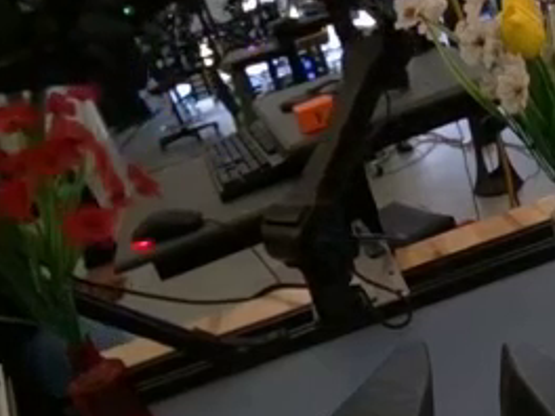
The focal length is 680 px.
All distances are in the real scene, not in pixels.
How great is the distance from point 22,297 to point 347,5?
0.462 metres

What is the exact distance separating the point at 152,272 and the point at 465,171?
98.70 inches

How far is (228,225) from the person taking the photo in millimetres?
1126

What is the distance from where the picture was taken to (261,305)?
0.921m

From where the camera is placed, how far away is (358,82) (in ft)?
2.578

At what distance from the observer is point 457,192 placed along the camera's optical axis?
10.353 ft

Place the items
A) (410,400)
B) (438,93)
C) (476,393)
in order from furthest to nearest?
(438,93), (476,393), (410,400)

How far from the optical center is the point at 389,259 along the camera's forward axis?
831 mm

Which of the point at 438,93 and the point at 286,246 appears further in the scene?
the point at 438,93

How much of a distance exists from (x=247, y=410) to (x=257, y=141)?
2.391 ft

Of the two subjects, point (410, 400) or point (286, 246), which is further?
point (286, 246)

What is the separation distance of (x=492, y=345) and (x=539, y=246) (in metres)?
0.190

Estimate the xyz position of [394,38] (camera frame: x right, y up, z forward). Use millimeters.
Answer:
(136, 194, 788)

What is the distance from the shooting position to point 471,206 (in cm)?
296.5

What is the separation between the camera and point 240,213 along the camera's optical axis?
1150mm

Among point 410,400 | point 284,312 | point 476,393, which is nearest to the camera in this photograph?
point 410,400

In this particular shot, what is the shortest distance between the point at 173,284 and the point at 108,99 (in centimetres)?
60.4

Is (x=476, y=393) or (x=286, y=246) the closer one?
(x=476, y=393)

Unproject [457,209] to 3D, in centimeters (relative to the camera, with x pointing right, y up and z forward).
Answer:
(80.6, -0.3, 298.5)

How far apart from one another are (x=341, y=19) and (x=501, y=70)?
34.1 cm

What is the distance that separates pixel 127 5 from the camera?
2.097ft

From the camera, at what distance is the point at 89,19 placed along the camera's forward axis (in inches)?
22.96

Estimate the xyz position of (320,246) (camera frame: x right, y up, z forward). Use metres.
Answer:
(0.050, -0.043, 0.757)
